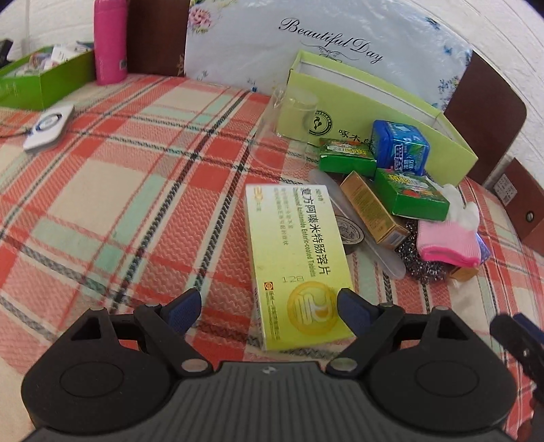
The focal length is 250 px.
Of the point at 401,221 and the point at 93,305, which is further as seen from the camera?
the point at 401,221

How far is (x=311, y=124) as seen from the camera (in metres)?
0.280

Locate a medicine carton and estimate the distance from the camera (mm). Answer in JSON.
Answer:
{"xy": [299, 258], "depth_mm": 160}

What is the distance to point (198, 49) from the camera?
0.344 m

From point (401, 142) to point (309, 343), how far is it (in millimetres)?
204

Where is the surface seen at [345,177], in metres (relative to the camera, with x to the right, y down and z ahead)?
(0.083, -0.057, 0.259)

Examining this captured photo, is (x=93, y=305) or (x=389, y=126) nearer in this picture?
(x=93, y=305)

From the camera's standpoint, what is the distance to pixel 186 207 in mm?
207

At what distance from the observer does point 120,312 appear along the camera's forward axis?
5.50 inches

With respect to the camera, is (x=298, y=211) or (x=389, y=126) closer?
(x=298, y=211)

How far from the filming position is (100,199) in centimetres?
18.8

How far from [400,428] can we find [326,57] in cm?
44.4

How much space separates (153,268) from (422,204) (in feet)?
0.724

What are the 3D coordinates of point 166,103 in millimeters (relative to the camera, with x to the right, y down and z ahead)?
(-144, -179, 304)

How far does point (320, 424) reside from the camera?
38mm

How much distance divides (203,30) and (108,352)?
45.4 cm

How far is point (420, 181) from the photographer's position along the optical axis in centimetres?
22.0

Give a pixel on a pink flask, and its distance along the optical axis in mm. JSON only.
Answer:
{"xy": [109, 41], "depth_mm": 277}

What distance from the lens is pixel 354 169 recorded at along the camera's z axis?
24.7cm
